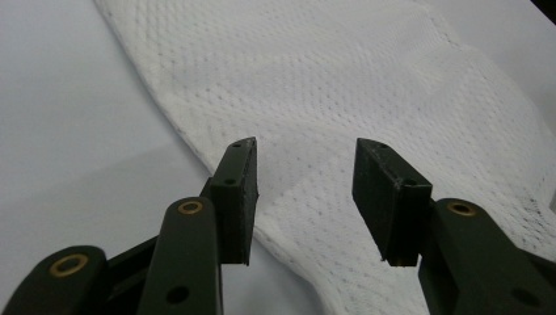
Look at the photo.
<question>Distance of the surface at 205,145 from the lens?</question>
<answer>The depth is 14.1 centimeters.</answer>
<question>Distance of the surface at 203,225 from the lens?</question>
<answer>The depth is 6.5 centimeters.</answer>
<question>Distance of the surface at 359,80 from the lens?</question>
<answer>The depth is 20.0 centimeters.</answer>
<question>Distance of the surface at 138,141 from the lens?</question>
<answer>The depth is 13.1 centimeters.</answer>
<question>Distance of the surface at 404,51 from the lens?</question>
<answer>The depth is 23.6 centimeters.</answer>
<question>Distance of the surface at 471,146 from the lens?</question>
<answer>The depth is 21.1 centimeters.</answer>
